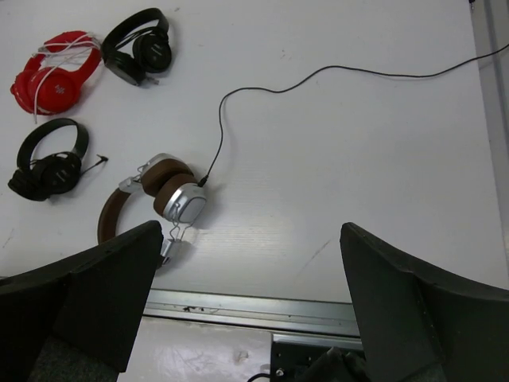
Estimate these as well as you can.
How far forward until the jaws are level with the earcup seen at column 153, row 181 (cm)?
22.5 centimeters.
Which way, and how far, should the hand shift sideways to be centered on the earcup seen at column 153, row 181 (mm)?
Left: 157 millimeters.
